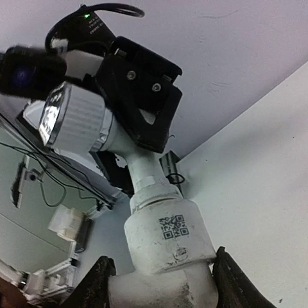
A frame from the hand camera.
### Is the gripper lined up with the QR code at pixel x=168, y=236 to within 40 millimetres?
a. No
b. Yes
b

